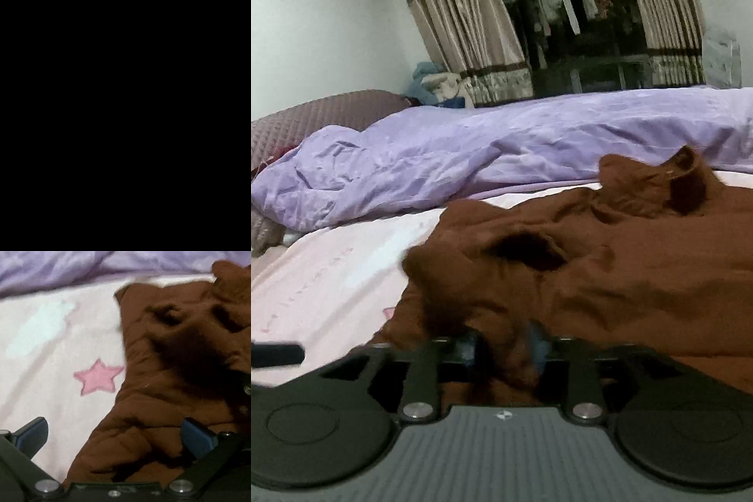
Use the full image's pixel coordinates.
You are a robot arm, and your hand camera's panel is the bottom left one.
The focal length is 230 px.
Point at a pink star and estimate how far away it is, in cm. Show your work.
Location: (98, 378)
Opposite edges: (75, 378), (119, 374)
Size in the image = √((119 - 75)² + (378 - 374)²) = 44 px
Actual size ≈ 4.7 cm
Depth = focal length · actual size / size in the image = 230 · 4.7 / 44 = 24.6 cm
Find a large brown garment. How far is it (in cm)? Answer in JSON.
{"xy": [248, 336], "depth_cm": 17.3}
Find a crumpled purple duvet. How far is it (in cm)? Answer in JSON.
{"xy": [79, 253], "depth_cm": 41.3}
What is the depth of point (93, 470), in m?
0.130
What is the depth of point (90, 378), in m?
0.240
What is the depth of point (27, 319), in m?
0.346
